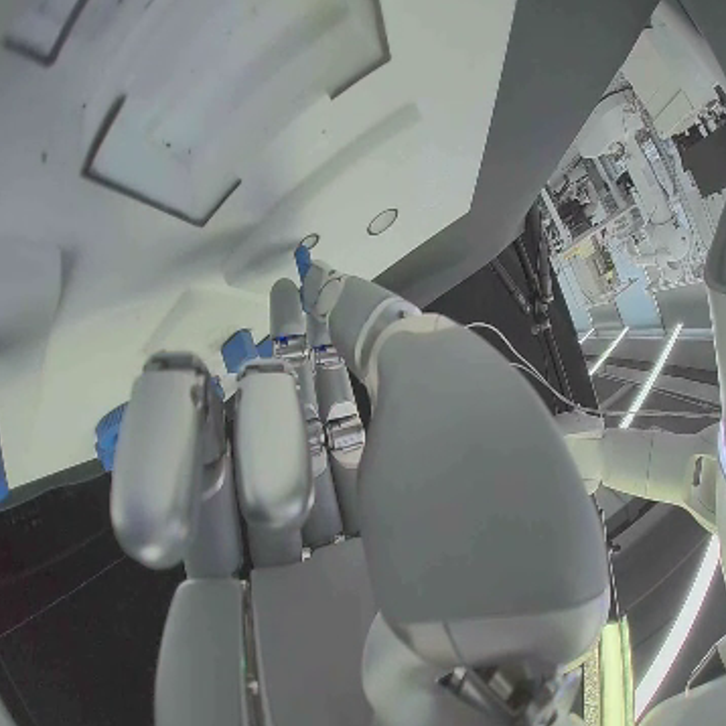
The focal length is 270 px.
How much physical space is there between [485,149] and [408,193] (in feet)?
0.208

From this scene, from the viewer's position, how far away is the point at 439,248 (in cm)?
30.0

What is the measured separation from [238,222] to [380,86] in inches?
2.76

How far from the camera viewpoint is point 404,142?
115 mm

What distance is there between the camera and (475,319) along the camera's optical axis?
2.007ft

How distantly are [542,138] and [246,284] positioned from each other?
0.247m

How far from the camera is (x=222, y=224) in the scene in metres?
0.098

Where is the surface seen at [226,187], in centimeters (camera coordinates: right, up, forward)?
(-4.0, 4.0, 6.7)

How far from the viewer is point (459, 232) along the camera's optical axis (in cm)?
28.7

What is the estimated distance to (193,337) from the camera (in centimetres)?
15.2

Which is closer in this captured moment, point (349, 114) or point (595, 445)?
point (349, 114)

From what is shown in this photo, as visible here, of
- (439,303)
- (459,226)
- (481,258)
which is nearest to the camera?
(459,226)

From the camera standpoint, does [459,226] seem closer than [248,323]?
No

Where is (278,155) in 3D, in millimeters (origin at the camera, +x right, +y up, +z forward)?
(-31, 59, 85)

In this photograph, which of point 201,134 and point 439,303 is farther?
point 439,303

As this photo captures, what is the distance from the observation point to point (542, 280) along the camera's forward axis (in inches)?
21.91

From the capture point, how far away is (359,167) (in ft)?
0.376

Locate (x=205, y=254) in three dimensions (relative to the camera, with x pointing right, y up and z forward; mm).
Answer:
(-69, 38, 106)

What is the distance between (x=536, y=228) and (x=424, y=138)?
563 mm

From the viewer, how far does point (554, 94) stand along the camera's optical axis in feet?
0.396

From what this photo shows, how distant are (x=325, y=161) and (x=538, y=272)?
64.3 centimetres

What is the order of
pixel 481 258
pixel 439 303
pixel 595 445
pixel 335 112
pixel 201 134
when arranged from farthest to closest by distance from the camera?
pixel 439 303 → pixel 481 258 → pixel 595 445 → pixel 335 112 → pixel 201 134

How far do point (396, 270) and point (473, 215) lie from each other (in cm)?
9.7
